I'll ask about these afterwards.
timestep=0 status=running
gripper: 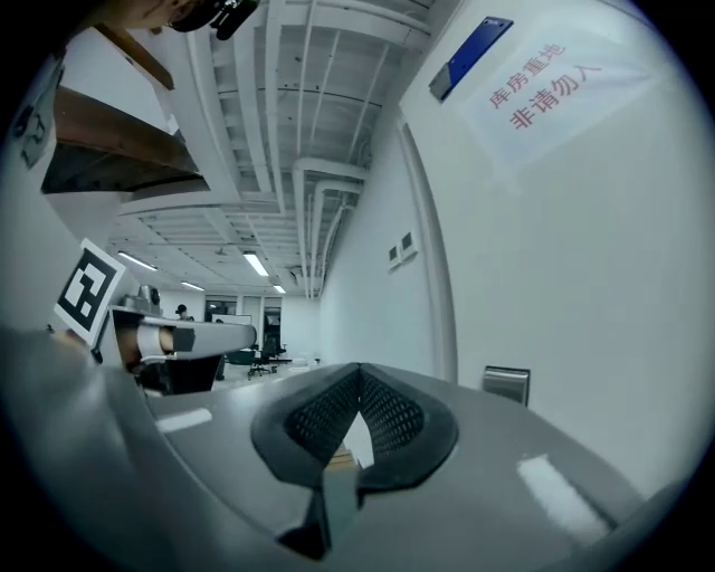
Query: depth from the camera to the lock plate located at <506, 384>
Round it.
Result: ~0.17 m
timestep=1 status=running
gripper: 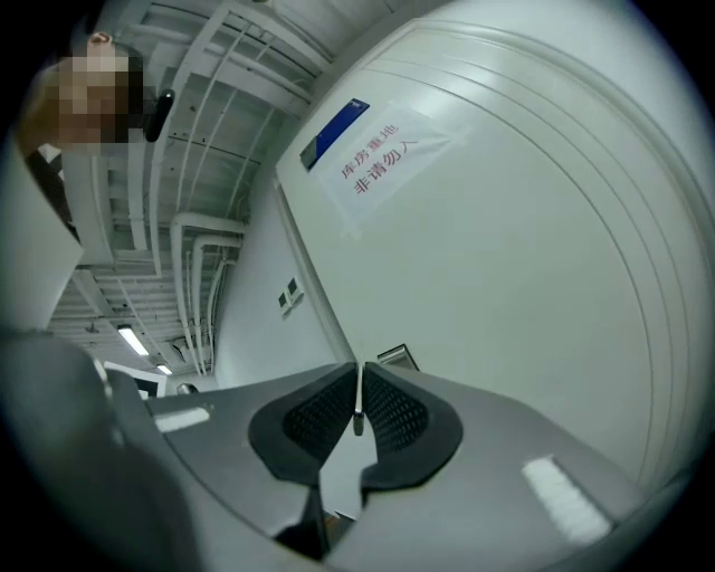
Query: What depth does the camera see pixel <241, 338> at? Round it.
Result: ~1.13 m
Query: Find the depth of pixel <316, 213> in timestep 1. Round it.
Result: ~0.45 m
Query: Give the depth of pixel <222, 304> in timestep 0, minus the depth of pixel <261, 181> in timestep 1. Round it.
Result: 2.35 m
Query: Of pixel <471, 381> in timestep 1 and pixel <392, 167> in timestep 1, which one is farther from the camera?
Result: pixel <392, 167> in timestep 1
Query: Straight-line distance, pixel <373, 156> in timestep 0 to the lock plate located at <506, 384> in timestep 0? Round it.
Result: ~1.23 m
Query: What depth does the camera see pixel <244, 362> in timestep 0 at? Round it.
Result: ~3.51 m
